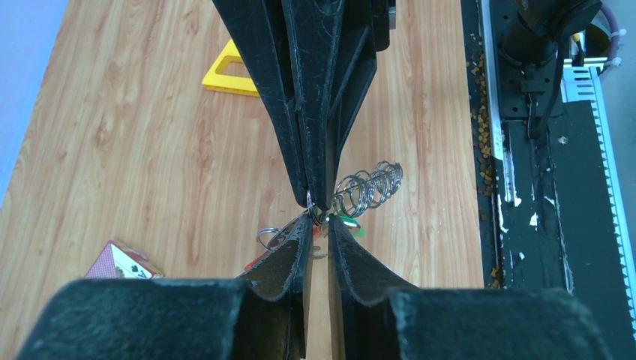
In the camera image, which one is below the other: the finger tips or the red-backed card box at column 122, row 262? the red-backed card box at column 122, row 262
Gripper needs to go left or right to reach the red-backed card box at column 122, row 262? left
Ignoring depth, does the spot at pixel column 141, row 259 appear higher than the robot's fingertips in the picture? no
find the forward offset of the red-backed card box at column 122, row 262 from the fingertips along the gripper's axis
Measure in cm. 10.3 centimeters
